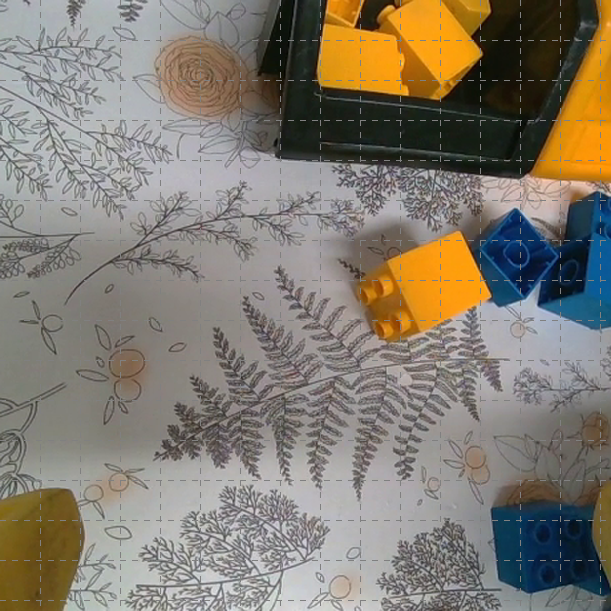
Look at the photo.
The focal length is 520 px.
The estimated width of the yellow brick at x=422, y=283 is 0.03m.
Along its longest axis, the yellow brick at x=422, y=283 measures 0.05m.
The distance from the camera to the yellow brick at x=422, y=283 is 0.21m.
